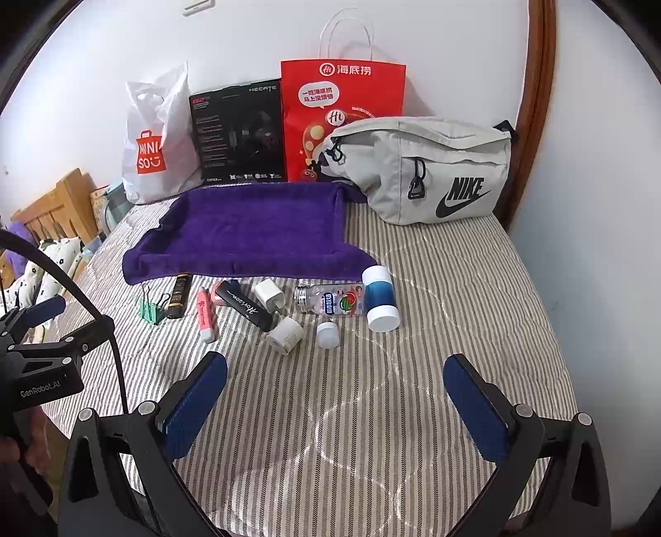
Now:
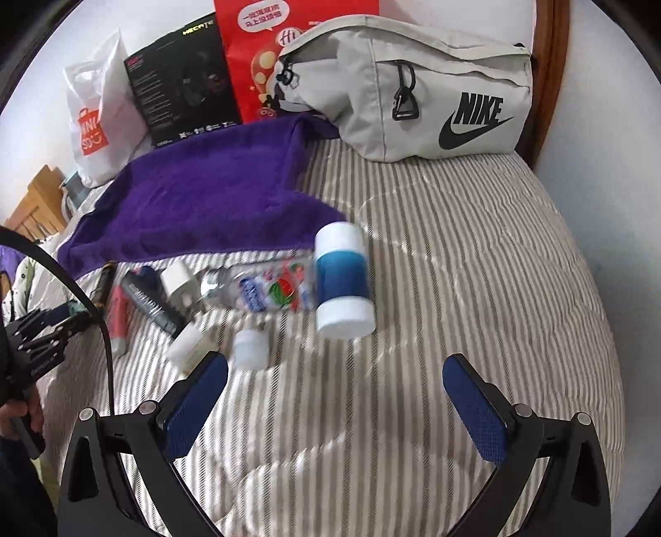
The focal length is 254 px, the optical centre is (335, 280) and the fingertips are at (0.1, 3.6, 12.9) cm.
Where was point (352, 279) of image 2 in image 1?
[388, 296]
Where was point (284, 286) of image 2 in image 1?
[349, 298]
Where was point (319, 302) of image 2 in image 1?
[368, 309]
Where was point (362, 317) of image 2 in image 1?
[394, 316]
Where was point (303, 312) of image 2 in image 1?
[355, 316]
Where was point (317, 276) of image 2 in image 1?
[366, 295]
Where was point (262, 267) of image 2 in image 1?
[337, 287]
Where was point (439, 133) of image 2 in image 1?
[436, 207]
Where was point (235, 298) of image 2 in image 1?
[313, 305]
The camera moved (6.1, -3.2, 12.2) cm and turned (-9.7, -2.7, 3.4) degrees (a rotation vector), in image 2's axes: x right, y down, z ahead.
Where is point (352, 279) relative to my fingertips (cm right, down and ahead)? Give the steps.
Same point in image 1: (388, 296)
Lens distortion: small
With the camera's turn undone = (388, 296) rotated by (9.7, 2.7, -3.4) degrees = (401, 249)
Parallax in x = 401 - 352 = 49 px
Pixels from centre = 401 - 335 = 66 px
Depth = (focal length × move right - pixels from centre × move ahead) / parallax = (254 × 6.1 - 66 × 12.2) / 49 = (1549.4 - 805.2) / 49 = 744.2 / 49 = 15.2 cm
Right of the camera = (x - centre x) × depth / focal length = (352 - 335) × 15.2 / 254 = 1.0 cm
Down from the camera = (y - centre y) × depth / focal length = (279 - 280) × 15.2 / 254 = -0.1 cm
Offset = (right, down, depth) - fingertips = (1.0, -0.1, 15.2) - (0.1, 3.6, 12.9) = (0.9, -3.7, 2.3) cm
Between the fingers? no
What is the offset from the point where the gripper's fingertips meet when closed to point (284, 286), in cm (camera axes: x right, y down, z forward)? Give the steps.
Same point in image 1: (349, 298)
Lens distortion: small
With the camera's turn undone = (349, 298) rotated by (9.7, 2.7, -3.4) degrees = (361, 254)
Parallax in x = 361 - 284 = 77 px
Pixels from centre = 361 - 335 = 26 px
Depth = (focal length × move right - pixels from centre × move ahead) / parallax = (254 × 6.1 - 26 × 12.2) / 77 = (1549.4 - 317.2) / 77 = 1232.2 / 77 = 16.0 cm
Right of the camera = (x - centre x) × depth / focal length = (284 - 335) × 16.0 / 254 = -3.2 cm
Down from the camera = (y - centre y) × depth / focal length = (286 - 280) × 16.0 / 254 = 0.4 cm
Offset = (right, down, depth) - fingertips = (-3.2, 0.4, 16.0) - (0.1, 3.6, 12.9) = (-3.3, -3.2, 3.1) cm
Between the fingers? no
